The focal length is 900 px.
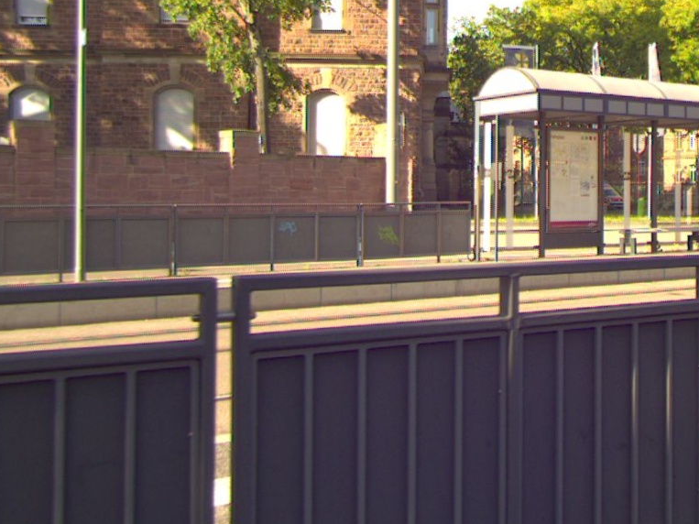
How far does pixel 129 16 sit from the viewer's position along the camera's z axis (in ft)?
110

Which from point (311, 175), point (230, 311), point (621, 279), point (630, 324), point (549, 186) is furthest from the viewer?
point (311, 175)

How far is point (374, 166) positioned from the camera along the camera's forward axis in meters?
25.9

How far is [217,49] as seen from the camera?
29321 millimetres

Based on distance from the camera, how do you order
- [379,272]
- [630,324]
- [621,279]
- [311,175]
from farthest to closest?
[311,175]
[621,279]
[379,272]
[630,324]

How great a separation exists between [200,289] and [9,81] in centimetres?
2676

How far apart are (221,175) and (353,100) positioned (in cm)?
1127

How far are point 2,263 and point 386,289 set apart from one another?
4.87 metres

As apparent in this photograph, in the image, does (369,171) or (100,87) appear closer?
(369,171)

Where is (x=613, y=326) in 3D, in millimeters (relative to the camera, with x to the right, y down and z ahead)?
(2710, 658, 9086)

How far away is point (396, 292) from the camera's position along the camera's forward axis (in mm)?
12218

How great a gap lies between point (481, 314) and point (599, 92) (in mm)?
5773

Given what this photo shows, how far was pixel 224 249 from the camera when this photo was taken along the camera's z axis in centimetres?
1373

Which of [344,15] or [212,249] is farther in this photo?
[344,15]

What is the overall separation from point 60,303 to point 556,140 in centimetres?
907

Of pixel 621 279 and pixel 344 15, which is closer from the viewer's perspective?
pixel 621 279

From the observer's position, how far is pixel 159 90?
1335 inches

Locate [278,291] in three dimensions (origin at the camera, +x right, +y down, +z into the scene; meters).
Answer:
(-0.83, 0.34, 11.63)

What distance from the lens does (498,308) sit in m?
10.8

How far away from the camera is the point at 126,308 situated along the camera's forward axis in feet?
35.7

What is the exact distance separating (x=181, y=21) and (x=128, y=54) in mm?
2179

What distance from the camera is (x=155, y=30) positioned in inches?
1319

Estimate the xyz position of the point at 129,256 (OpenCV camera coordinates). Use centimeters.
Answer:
(-294, -11, 1318)
